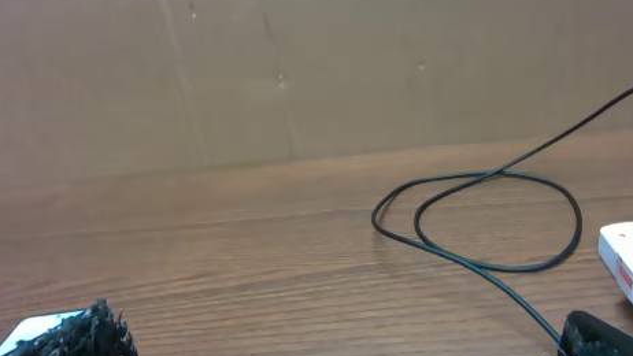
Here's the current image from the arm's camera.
Prompt: Depth to the spot at pixel column 410, row 277, please. Use a full sentence.
Response: The estimated depth of the spot at pixel column 410, row 277 from the camera is 0.386 m.

Prompt: Depth to the spot at pixel column 308, row 65, please. Use a full sentence.
Response: The estimated depth of the spot at pixel column 308, row 65 from the camera is 0.597 m.

Prompt: Depth to the spot at pixel column 121, row 286, please. Use a full sentence.
Response: The estimated depth of the spot at pixel column 121, row 286 from the camera is 0.469 m.

Prompt: Depth to the spot at pixel column 469, row 75, please. Use a full sentence.
Response: The estimated depth of the spot at pixel column 469, row 75 from the camera is 0.565 m.

Prompt: Depth to the spot at pixel column 347, row 122, please. Use a full sentence.
Response: The estimated depth of the spot at pixel column 347, row 122 from the camera is 0.622 m.

Prompt: Depth to the spot at pixel column 145, row 33, please. Use a full sentence.
Response: The estimated depth of the spot at pixel column 145, row 33 from the camera is 0.617 m.

Prompt: Quick one: depth of the spot at pixel column 351, row 89? Use a full sentence.
Response: The camera is separated from the spot at pixel column 351, row 89 by 0.601 m.

Prompt: I need the actual distance from the spot at pixel column 145, row 33 to the spot at pixel column 469, row 75, not the on-screen one. Use a full sentence.
Response: The 3D distance between the spot at pixel column 145, row 33 and the spot at pixel column 469, row 75 comes to 0.440 m.

